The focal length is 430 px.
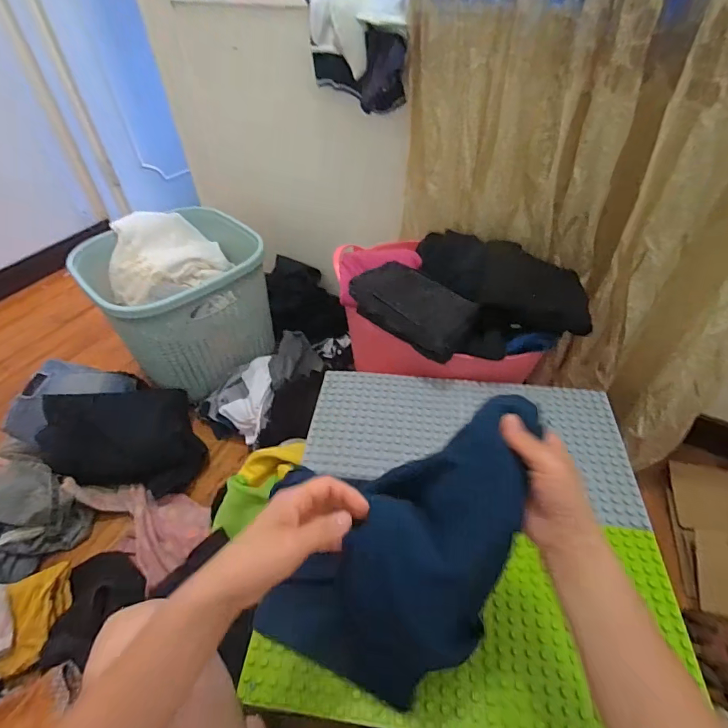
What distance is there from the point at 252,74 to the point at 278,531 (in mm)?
1188

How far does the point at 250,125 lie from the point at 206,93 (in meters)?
0.133

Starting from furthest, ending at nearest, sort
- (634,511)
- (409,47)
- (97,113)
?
(97,113)
(409,47)
(634,511)

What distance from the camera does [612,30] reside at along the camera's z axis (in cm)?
59.2

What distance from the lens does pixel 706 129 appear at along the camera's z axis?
567 millimetres

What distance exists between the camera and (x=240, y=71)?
109.7 cm

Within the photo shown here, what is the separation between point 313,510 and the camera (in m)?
0.361

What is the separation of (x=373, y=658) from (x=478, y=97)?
90.6 cm

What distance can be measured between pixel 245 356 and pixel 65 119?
114.9cm

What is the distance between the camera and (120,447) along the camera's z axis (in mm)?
966

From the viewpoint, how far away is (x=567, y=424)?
0.717 meters

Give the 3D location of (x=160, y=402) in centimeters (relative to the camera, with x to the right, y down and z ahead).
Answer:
(-47.9, 9.1, 100.6)

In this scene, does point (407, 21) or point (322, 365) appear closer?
point (407, 21)

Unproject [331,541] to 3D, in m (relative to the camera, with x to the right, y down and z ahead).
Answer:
(-0.026, 0.140, 0.338)

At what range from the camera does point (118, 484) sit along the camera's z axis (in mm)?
954

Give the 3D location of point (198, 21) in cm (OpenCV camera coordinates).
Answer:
(-39.8, -82.3, 102.6)

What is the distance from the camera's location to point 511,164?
81.5 centimetres

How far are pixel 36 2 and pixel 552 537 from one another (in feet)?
6.336

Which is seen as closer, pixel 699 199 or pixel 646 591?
pixel 646 591

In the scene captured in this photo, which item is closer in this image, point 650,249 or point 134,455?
point 650,249

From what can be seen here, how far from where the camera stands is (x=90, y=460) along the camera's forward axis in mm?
939

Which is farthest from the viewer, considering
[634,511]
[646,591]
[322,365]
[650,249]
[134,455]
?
[322,365]

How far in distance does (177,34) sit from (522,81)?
0.866m
